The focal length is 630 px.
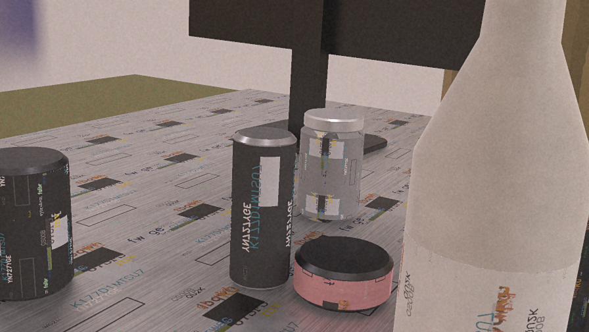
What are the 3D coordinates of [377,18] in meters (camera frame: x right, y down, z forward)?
(0.124, -0.220, 0.938)

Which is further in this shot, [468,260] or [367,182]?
[367,182]

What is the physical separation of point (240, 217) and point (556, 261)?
30.9 cm

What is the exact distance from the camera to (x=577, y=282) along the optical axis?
0.435 m

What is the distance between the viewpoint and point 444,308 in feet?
0.858

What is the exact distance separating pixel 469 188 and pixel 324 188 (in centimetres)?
44.2

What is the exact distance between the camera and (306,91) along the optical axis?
100.9 cm

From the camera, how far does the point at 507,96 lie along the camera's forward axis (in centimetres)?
24.3

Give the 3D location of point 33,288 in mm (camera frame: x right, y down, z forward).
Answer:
(-207, 97, 497)

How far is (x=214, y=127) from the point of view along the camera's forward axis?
1122mm

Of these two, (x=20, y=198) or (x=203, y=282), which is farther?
(x=203, y=282)

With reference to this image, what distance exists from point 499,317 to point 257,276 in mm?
301

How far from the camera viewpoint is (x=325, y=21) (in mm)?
974

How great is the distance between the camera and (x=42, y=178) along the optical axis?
0.479m

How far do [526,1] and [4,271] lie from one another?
426 mm

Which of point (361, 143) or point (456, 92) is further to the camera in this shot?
point (361, 143)

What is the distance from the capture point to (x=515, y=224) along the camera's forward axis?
24.2 centimetres
